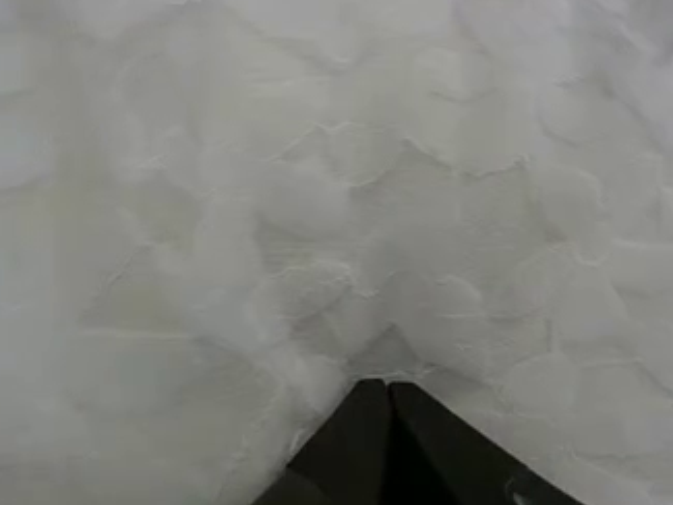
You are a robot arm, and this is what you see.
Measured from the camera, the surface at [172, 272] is 104 millimetres away.
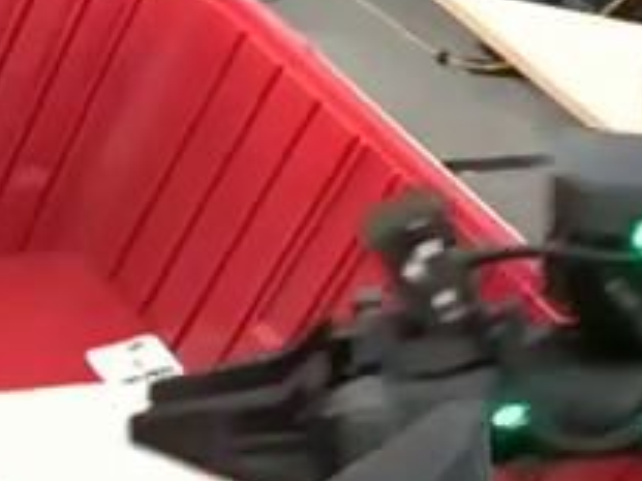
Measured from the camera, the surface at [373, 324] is 413 millimetres away.
